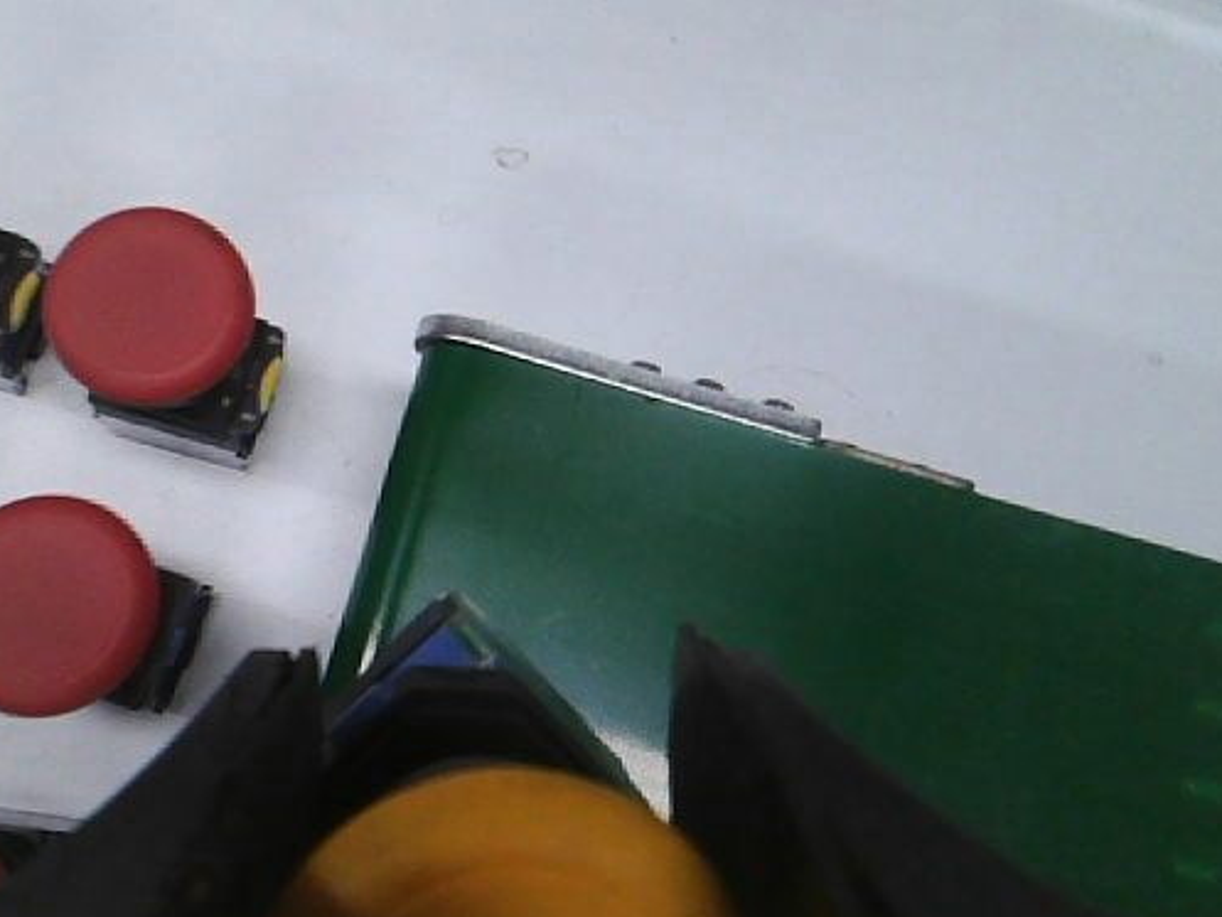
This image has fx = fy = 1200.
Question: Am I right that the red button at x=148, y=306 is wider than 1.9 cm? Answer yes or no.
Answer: yes

